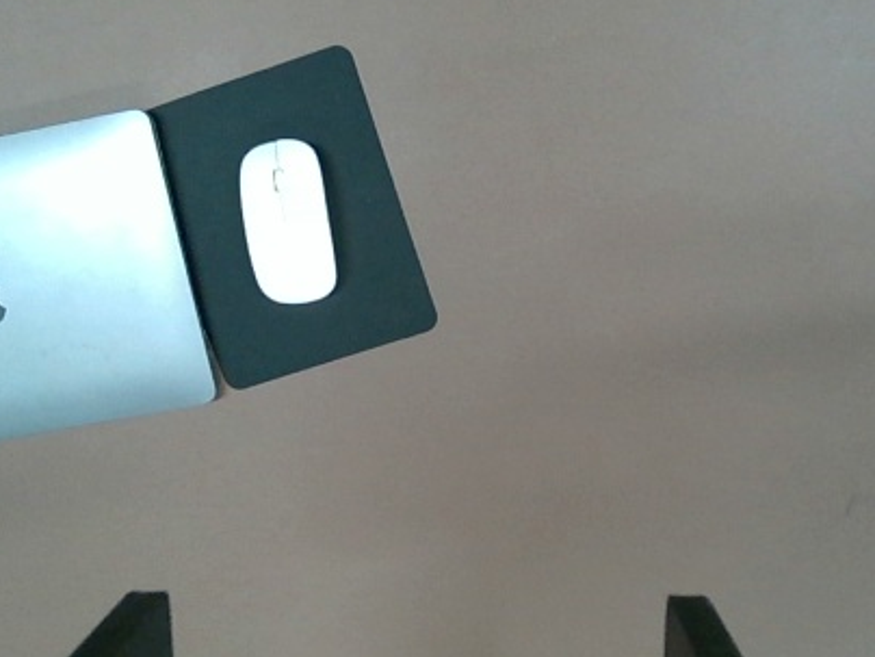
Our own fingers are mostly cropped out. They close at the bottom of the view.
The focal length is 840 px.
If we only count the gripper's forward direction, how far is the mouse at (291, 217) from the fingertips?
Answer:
42.0 centimetres.
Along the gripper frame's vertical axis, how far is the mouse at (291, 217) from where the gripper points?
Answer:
9.7 centimetres up.
